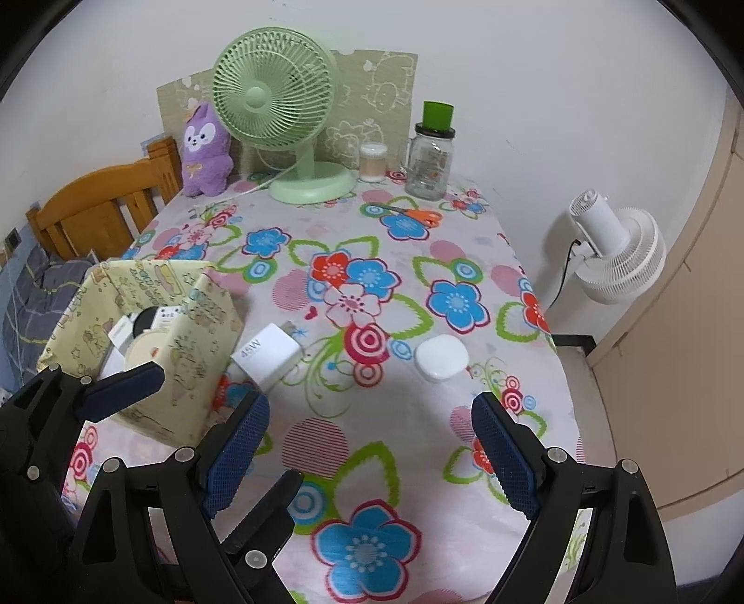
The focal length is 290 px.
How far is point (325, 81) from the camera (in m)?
0.284
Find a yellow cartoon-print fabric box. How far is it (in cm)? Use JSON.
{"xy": [200, 335], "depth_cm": 21.4}
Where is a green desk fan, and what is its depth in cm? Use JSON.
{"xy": [279, 112], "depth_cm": 31.1}
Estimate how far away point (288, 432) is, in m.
0.233
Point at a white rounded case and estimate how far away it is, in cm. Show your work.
Pixel: (442, 358)
Edge pixels: (432, 337), (449, 379)
Apparent size = √((449 - 432)² + (379 - 337)²) = 45 px
Real size ≈ 4.5 cm
Distance from the camera = focal length × real size / apparent size = 290 × 4.5 / 45 = 29.0 cm
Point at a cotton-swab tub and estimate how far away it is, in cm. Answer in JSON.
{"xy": [373, 163], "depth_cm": 50.9}
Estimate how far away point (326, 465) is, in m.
0.217
